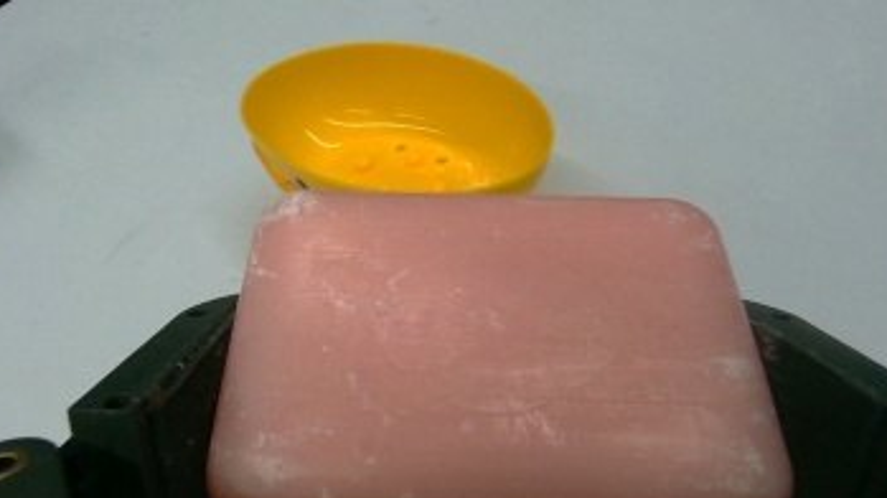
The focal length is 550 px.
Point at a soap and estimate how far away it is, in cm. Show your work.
Location: (496, 384)
Opposite edges: (226, 364), (760, 373)
Size in pixels = √((760 − 226)² + (373 − 364)²) = 534 px
Actual size ≈ 7.1 cm
Depth = focal length × actual size ÷ size in pixels = 550 × 7.1 ÷ 534 = 7.3 cm
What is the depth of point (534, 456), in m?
0.07
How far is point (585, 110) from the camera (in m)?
0.27
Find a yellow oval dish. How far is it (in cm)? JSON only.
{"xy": [395, 118], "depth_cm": 23.5}
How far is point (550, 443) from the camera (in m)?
0.07
